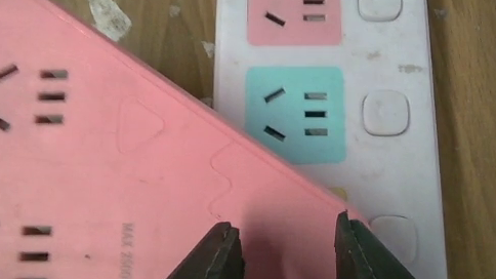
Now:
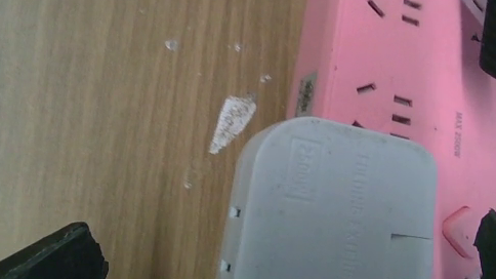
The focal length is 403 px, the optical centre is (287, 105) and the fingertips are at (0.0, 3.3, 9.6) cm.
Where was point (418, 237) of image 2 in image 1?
out of view
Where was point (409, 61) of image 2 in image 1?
[46, 174]
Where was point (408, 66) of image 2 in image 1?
[44, 182]
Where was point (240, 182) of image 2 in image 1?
out of view
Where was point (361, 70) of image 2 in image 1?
out of view
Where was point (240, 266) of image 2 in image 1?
out of view
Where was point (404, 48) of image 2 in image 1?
[38, 160]
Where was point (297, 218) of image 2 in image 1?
out of view
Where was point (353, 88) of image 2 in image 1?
out of view
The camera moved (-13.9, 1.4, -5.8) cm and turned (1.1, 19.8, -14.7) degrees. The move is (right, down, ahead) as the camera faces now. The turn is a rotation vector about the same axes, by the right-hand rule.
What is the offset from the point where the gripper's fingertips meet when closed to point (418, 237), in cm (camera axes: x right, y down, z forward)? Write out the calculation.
In image 1: out of view, so can't triangulate
Depth by eye ≈ 10.5 cm
Right of the camera = (x - centre x) * depth / focal length = (418 - 287) * 10.5 / 403 = 3.4 cm
Down from the camera = (y - centre y) * depth / focal length = (237 - 105) * 10.5 / 403 = 3.4 cm
Offset = (right, down, depth) - fingertips = (3.4, 3.4, 10.5) - (0.0, 3.3, 9.6) = (3.4, 0.1, 0.9) cm
Between the fingers? maybe
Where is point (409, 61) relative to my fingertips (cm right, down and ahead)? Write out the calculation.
In image 1: (46, 174)
Lens distortion: small
Corrected for the turn = (46, 174) rotated by (-1.1, -19.8, 14.7) degrees = (-221, 99)
Parallax in x = -221 - 409 = -630 px
Pixels from centre = -221 - 287 = -508 px
Depth = (focal length * move right - pixels from centre * move ahead) / parallax = (403 * (-13.9) - (-508) * (-5.8)) / (-630) = (-5601.7 - 2946.4) / (-630) = -8548.1 / (-630) = 13.6 cm
Right of the camera = (x - centre x) * depth / focal length = (409 - 287) * 13.6 / 403 = 4.1 cm
Down from the camera = (y - centre y) * depth / focal length = (61 - 105) * 13.6 / 403 = -1.5 cm
Offset = (right, down, depth) - fingertips = (4.1, -1.5, 13.6) - (0.0, 3.3, 9.6) = (4.1, -4.8, 4.0) cm
Between the fingers? no
